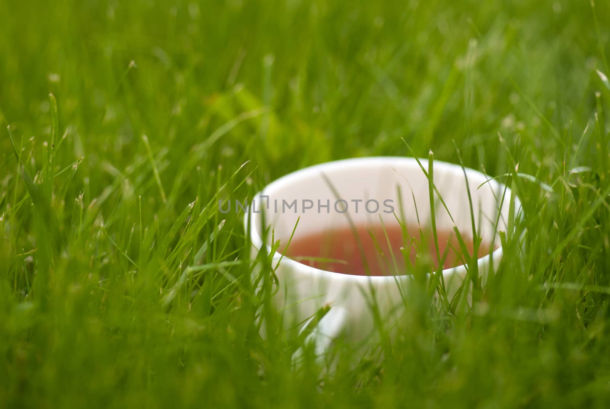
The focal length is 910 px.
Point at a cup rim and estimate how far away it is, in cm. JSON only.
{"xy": [368, 278], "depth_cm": 26.3}
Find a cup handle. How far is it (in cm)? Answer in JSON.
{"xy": [323, 333], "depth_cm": 26.2}
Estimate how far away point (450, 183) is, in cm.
32.9
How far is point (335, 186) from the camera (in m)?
0.340
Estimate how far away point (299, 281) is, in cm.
27.5
